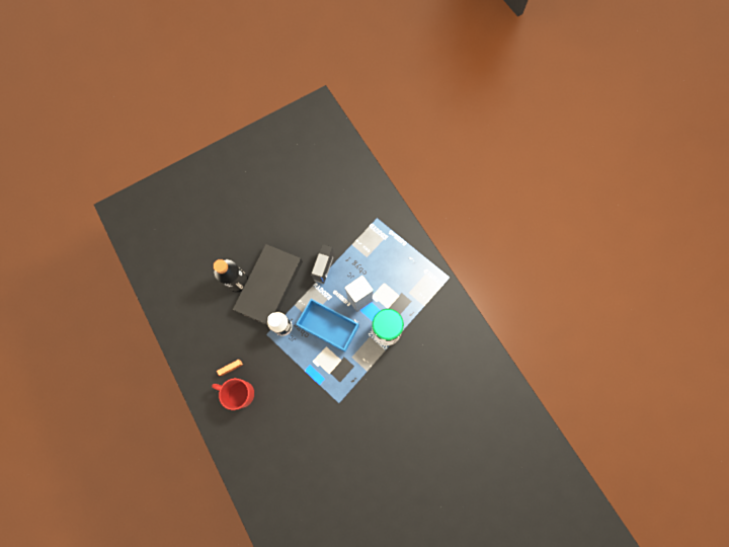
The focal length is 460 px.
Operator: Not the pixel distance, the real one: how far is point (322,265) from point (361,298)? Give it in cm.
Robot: 15 cm
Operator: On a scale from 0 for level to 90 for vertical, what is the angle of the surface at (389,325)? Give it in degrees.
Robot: 0 deg
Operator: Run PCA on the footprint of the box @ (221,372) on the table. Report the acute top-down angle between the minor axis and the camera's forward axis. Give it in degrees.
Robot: 28 deg
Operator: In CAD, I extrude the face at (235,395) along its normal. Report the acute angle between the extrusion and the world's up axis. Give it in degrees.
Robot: 1 deg
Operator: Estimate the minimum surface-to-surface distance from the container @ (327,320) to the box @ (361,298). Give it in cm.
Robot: 3 cm
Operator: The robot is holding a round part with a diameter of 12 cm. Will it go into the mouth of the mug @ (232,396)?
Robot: no
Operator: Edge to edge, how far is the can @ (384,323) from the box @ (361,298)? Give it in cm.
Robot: 5 cm
